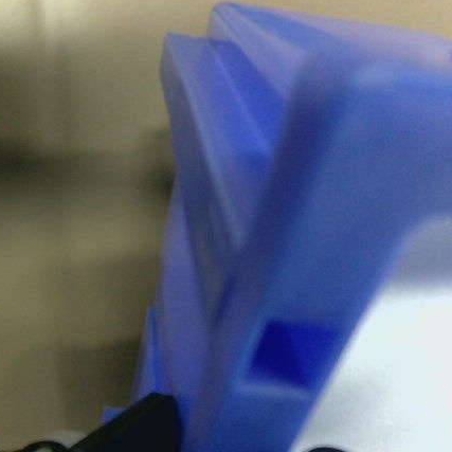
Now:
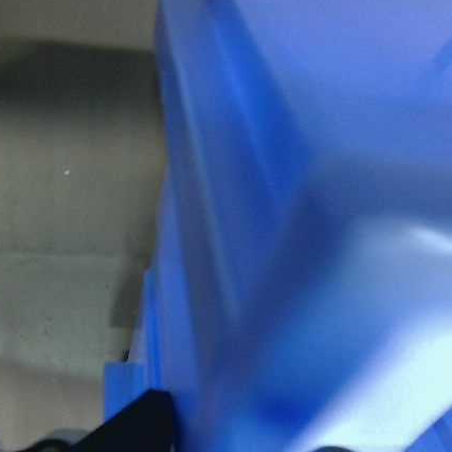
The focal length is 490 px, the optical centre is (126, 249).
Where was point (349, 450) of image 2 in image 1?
moved
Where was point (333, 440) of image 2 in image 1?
moved
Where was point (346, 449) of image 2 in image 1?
moved
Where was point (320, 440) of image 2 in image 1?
moved
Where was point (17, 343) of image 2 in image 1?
out of view
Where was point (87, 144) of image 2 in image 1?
out of view
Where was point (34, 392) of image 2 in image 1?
out of view
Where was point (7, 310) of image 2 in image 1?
out of view
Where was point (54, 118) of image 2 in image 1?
out of view
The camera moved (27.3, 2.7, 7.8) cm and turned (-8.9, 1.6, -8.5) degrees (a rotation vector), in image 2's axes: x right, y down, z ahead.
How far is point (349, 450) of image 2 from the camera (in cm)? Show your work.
Match in image 1: it moved, so can't triangulate
Depth by eye ≈ 11.1 cm
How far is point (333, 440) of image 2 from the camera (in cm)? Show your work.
Match in image 1: it moved, so can't triangulate
Depth by eye ≈ 10.6 cm
